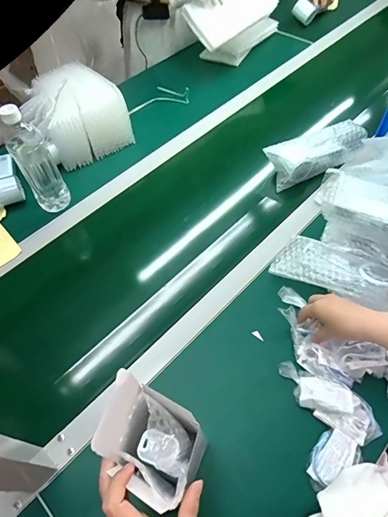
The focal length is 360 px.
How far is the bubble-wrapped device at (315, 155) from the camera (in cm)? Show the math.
Edge pixels: (274, 168), (367, 136)
Physical size ~ 20.9 cm
Apparent size = sqrt((367 - 274)**2 + (168 - 136)**2) = 98 px
Distance = focal length * physical size / apparent size = 360 * 20.9 / 98 = 76.8 cm
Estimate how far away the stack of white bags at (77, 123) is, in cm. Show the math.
Edge pixels: (53, 69), (98, 160)
Physical size ~ 23.4 cm
Apparent size = sqrt((98 - 53)**2 + (160 - 69)**2) = 102 px
Distance = focal length * physical size / apparent size = 360 * 23.4 / 102 = 82.6 cm
